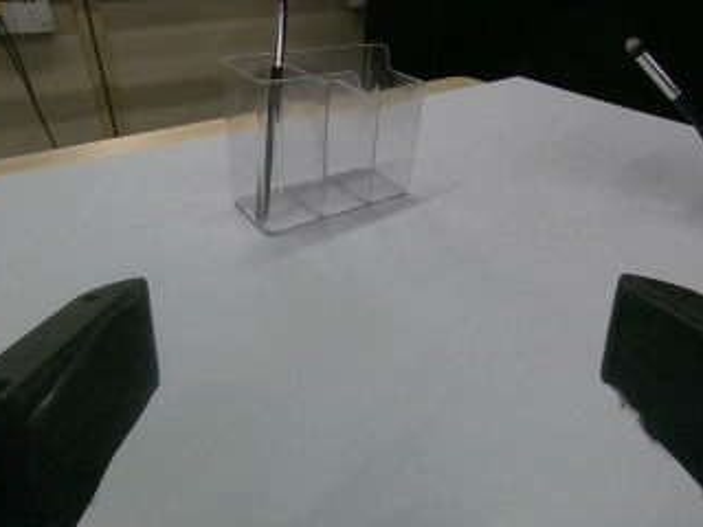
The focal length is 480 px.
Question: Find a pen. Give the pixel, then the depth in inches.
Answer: (693, 108), 13.6 in

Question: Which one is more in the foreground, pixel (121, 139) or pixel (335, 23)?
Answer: pixel (121, 139)

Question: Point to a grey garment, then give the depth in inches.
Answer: not visible

